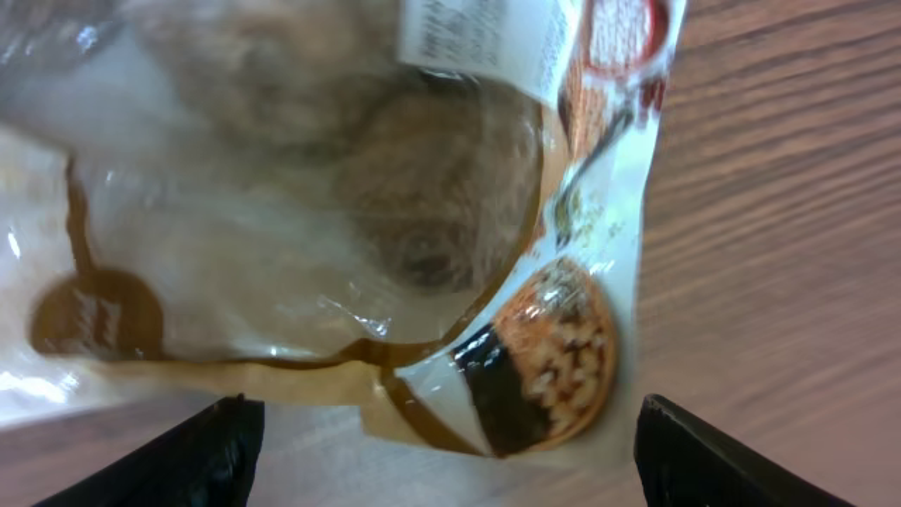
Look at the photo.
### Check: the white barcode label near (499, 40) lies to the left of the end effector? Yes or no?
no

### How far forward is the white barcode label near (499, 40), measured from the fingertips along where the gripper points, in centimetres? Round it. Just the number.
5

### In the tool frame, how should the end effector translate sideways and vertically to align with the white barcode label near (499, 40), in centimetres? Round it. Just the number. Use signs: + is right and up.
(1, 7)

